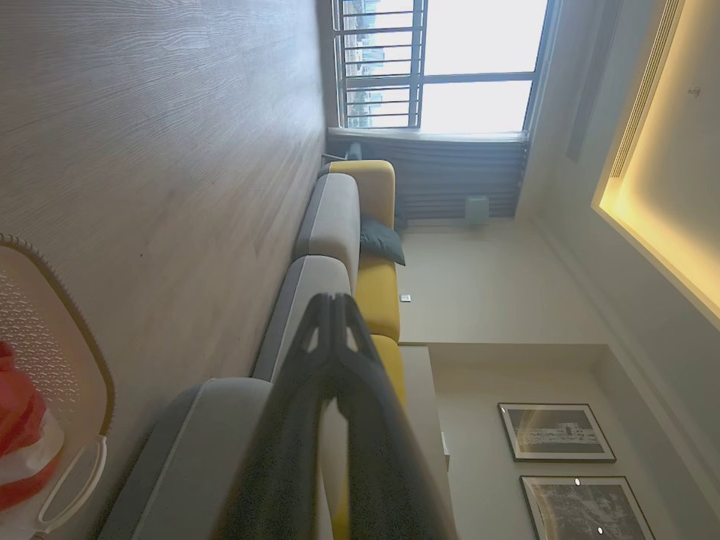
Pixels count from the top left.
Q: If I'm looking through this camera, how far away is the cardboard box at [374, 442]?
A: I don't see the cardboard box anywhere in the frame.
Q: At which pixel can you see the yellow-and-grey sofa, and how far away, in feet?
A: [379, 292], 8.4ft
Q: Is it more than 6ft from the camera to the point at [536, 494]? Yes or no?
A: yes
